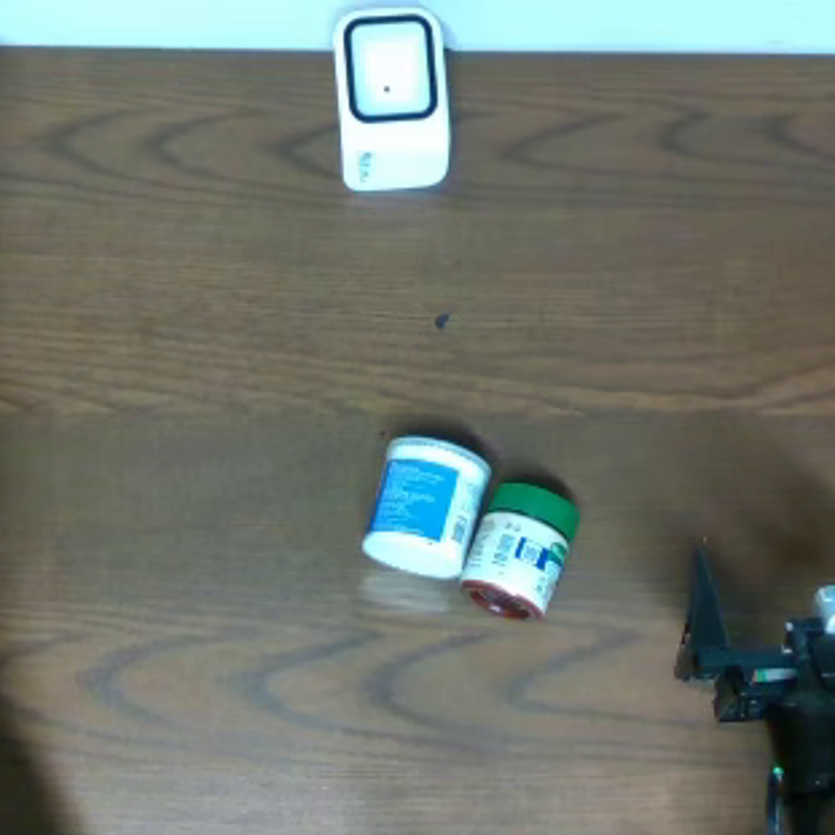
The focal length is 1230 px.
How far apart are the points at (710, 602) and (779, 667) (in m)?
0.06
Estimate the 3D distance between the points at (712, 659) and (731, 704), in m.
0.04
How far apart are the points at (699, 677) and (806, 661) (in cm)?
6.5
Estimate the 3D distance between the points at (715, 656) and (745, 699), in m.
0.03
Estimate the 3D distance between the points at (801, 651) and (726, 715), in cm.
6.6
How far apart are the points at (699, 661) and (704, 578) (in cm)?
6.0
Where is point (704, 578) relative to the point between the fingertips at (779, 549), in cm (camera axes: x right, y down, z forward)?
-5.3, 1.7, -2.0
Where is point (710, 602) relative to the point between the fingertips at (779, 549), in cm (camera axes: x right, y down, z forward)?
-5.4, 3.0, -3.5
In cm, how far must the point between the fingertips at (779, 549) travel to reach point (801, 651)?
8.5
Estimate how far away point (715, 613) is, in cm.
72.2
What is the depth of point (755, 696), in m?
0.70
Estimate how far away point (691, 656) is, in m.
0.71
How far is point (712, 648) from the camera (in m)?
0.71
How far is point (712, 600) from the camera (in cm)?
73.0
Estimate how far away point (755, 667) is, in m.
0.70
